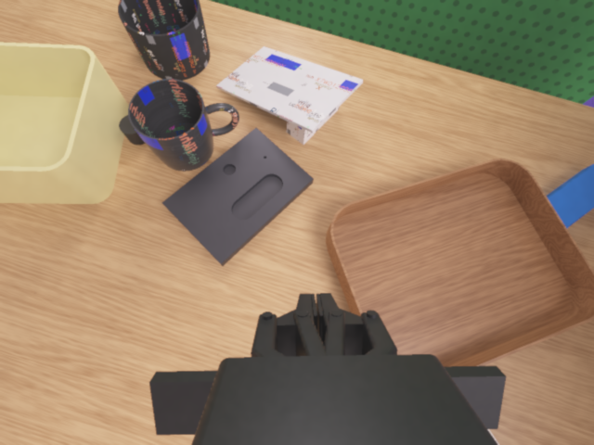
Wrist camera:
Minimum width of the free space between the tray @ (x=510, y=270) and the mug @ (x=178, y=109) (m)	0.176
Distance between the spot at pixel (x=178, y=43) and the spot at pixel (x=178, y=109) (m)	0.087
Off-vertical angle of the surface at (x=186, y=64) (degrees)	3
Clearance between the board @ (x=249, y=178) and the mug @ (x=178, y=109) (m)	0.011
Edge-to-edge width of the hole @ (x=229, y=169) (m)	0.017
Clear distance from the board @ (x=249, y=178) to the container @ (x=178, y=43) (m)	0.138
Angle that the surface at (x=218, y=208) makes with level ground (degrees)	0
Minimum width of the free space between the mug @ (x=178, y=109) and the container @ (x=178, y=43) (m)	0.072
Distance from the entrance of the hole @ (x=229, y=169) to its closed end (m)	0.007
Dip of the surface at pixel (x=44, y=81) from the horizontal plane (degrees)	90
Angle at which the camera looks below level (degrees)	71
